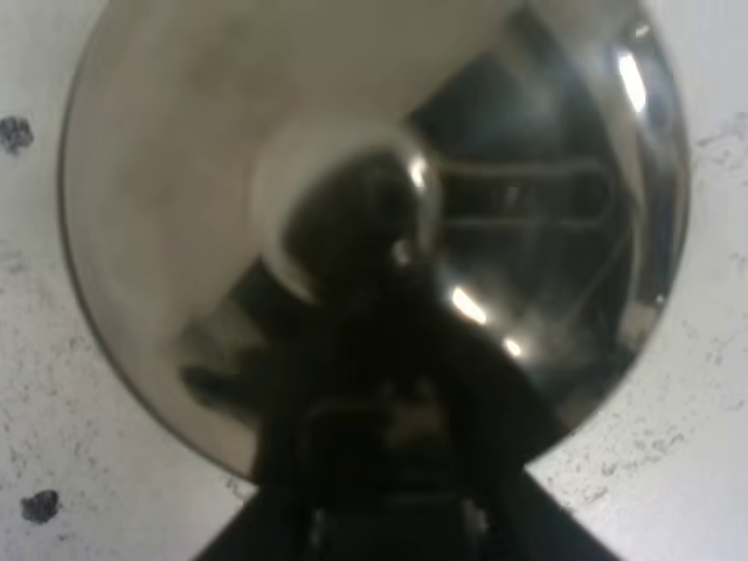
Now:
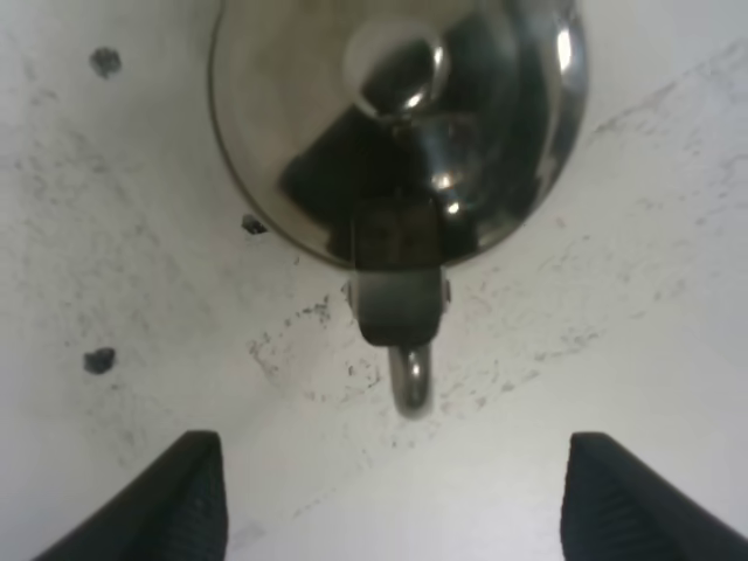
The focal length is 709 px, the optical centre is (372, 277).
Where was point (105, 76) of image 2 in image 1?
[15, 153]
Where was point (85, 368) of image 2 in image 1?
[24, 516]
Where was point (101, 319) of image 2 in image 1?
[36, 456]
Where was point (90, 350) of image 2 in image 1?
[28, 494]
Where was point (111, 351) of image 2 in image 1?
[53, 494]
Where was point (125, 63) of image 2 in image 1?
[36, 135]
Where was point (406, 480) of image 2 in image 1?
out of view
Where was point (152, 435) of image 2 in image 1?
out of view
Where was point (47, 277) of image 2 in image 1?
out of view
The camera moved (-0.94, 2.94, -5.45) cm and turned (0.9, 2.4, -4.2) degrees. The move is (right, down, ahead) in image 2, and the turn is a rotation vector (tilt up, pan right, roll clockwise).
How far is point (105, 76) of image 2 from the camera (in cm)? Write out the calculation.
Match in image 1: (15, 153)
Lens distortion: small
Without the rotation = (15, 153) rotated by (-0.9, -2.4, 4.2) degrees = (-12, 134)
Disparity in x = -12 - 105 = -117 px
Pixels from centre = -12 - 372 = -384 px
Depth = (focal length * move right - pixels from centre * move ahead) / disparity = (709 * (-0.94) - (-384) * (-5.45)) / (-117) = (-666.46 - 2092.8) / (-117) = -2759.26 / (-117) = 23.6 cm
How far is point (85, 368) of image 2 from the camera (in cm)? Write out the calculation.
Match in image 1: (24, 516)
Lens distortion: small
Without the rotation = (24, 516) rotated by (-0.9, -2.4, 4.2) degrees = (-33, 506)
Disparity in y = 506 - 368 = 138 px
Pixels from centre = 506 - 277 = 229 px
Depth = (focal length * move down - pixels from centre * move ahead) / disparity = (709 * 2.94 - 229 * (-5.45)) / 138 = (2084.46 - (-1248.05)) / 138 = 3332.51 / 138 = 24.1 cm
